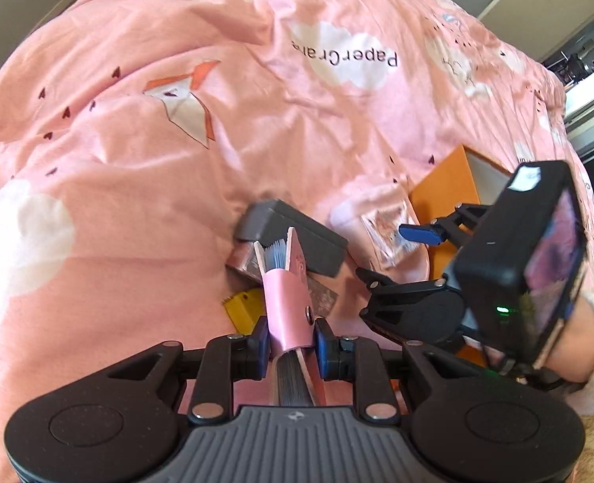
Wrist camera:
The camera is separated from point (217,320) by 0.221 m.
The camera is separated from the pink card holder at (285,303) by 0.134 m.
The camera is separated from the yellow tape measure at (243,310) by 0.229 m.
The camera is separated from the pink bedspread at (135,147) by 0.203 m.
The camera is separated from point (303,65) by 0.351 m.
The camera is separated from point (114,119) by 0.197 m.
